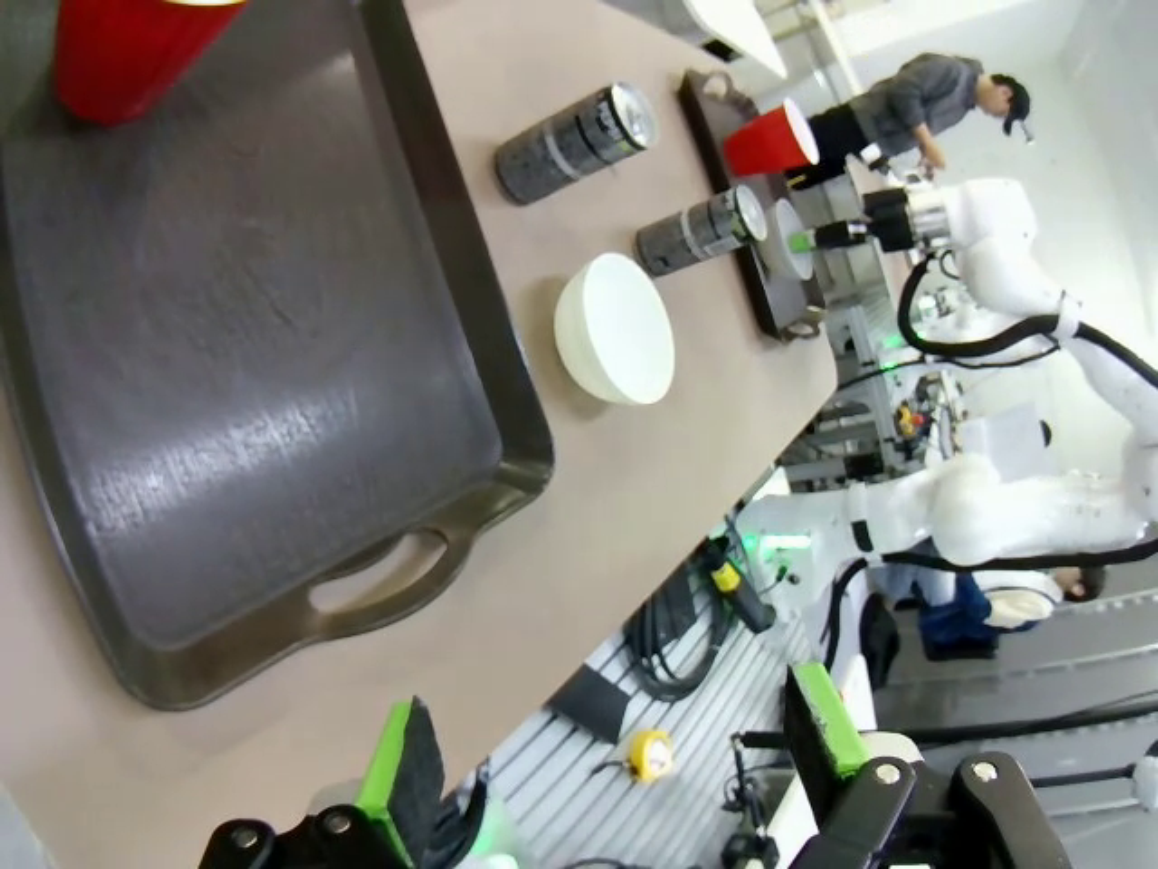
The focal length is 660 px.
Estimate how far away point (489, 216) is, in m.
0.441
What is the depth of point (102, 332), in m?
0.224
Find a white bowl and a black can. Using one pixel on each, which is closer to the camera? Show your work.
White bowl: pixel (612, 326), depth ≈ 45.0 cm
Black can: pixel (608, 125), depth ≈ 39.3 cm
Compare the depths: 39.3 < 45.0
Answer: black can
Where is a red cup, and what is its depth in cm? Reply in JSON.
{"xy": [773, 143], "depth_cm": 80.1}
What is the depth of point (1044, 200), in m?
3.355
